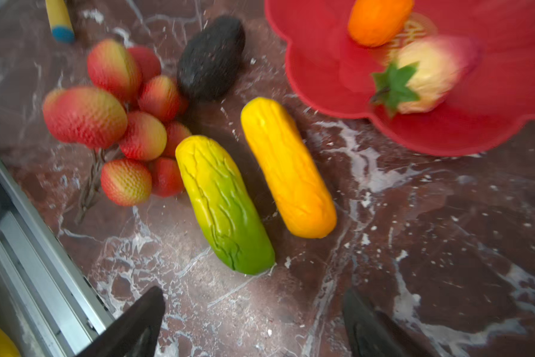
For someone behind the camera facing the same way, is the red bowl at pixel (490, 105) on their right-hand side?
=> yes
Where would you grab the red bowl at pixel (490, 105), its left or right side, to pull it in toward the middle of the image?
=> left
